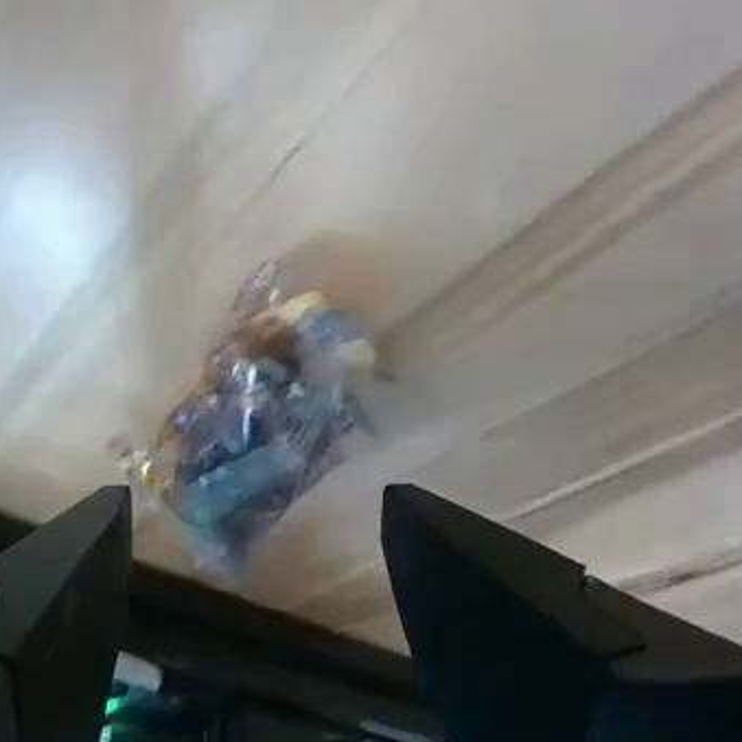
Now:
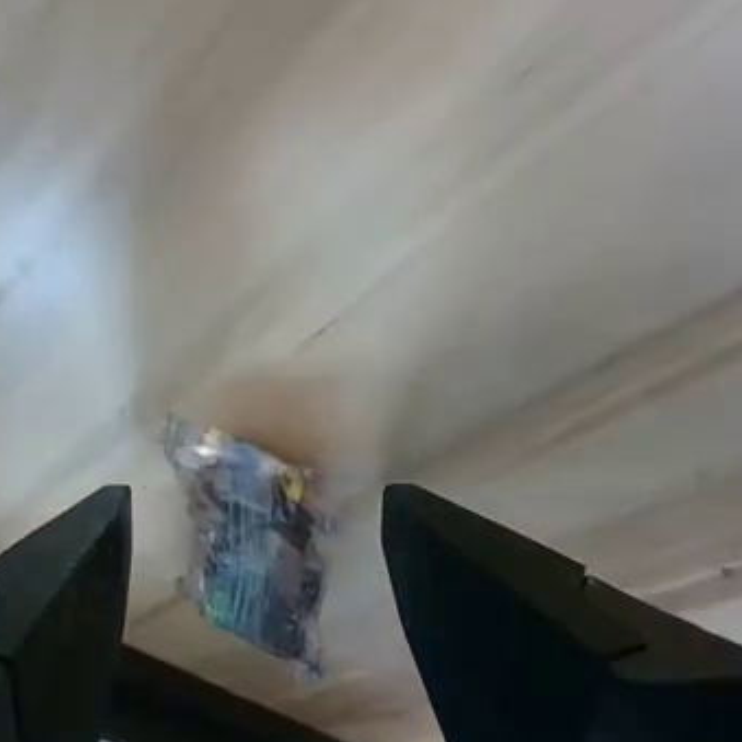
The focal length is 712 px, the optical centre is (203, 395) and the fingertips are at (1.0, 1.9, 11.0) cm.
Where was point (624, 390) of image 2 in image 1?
[617, 211]
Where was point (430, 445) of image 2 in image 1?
[426, 286]
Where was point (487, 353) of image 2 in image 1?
[473, 168]
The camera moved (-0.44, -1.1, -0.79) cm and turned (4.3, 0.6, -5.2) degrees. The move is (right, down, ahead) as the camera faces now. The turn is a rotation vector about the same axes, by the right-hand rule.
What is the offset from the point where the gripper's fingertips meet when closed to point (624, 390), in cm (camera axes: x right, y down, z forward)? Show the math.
In image 1: (617, 211)
Lens distortion: small
Without the rotation = (617, 211) rotated by (-4.3, -0.6, 5.2) degrees = (614, 305)
Disparity in y = 305 - 390 = -85 px
Pixels from centre = 305 - 395 = -90 px
Depth = (focal length * move down - pixels from centre * move ahead) / disparity = (712 * (-1.1) - (-90) * (-0.79)) / (-85) = (-783.2 - 71.1) / (-85) = -854.3 / (-85) = 10.1 cm
Right of the camera = (x - centre x) * depth / focal length = (624 - 203) * 10.1 / 712 = 6.0 cm
Down from the camera = (y - centre y) * depth / focal length = (390 - 395) * 10.1 / 712 = -0.1 cm
Offset = (right, down, depth) - fingertips = (6.0, -0.1, 10.1) - (1.0, 1.9, 11.0) = (5.0, -2.0, -0.9) cm
Between the fingers? no
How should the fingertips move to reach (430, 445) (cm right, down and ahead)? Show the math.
In image 1: (426, 286)
Lens distortion: small
Without the rotation = (426, 286) rotated by (-4.3, -0.6, 5.2) degrees = (423, 360)
Disparity in y = 360 - 445 = -85 px
Pixels from centre = 360 - 395 = -35 px
Depth = (focal length * move down - pixels from centre * move ahead) / disparity = (712 * (-1.1) - (-35) * (-0.79)) / (-85) = (-783.2 - 27.65) / (-85) = -810.85 / (-85) = 9.5 cm
Right of the camera = (x - centre x) * depth / focal length = (430 - 203) * 9.5 / 712 = 3.0 cm
Down from the camera = (y - centre y) * depth / focal length = (445 - 395) * 9.5 / 712 = 0.7 cm
Offset = (right, down, depth) - fingertips = (3.0, 0.7, 9.5) - (1.0, 1.9, 11.0) = (2.0, -1.2, -1.5) cm
Between the fingers? maybe
